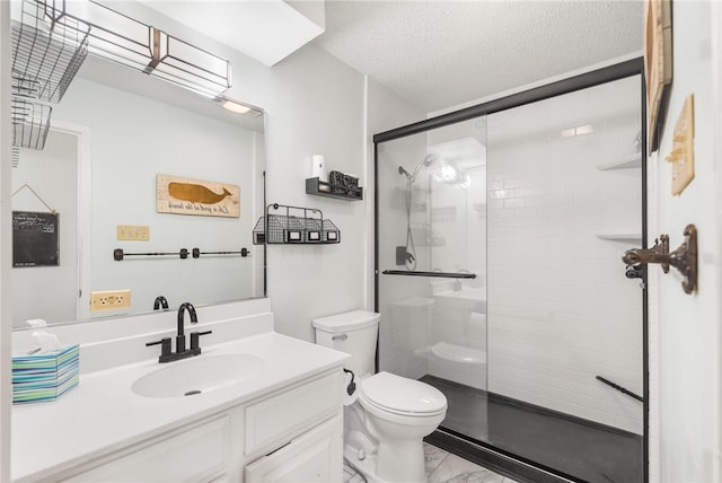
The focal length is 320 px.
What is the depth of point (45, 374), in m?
0.921
